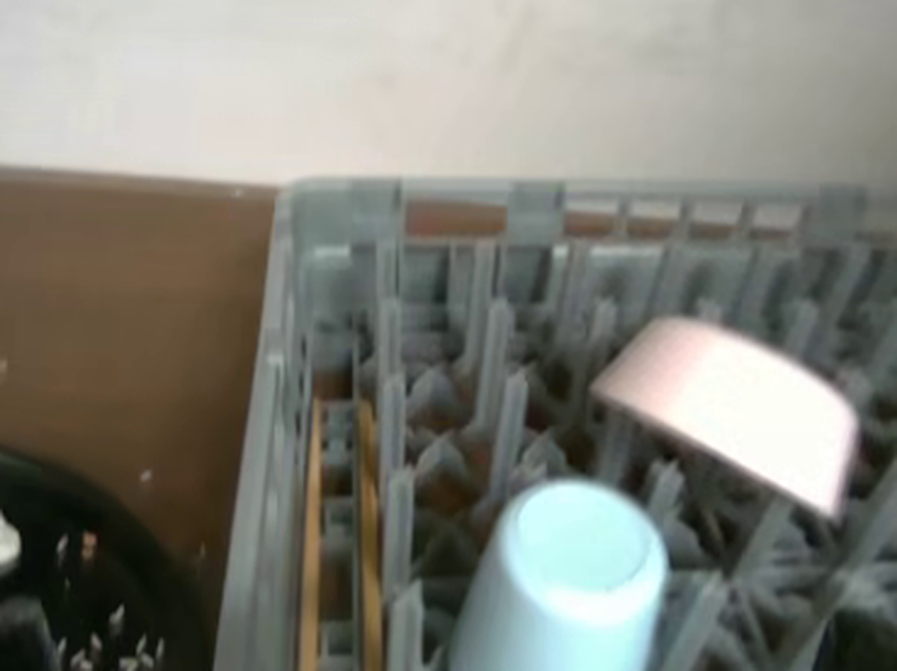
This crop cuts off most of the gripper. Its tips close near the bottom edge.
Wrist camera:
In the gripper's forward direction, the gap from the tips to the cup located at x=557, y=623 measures 12.2cm.
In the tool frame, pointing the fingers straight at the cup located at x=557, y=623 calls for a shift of 4.2cm to the right and 11.2cm down.
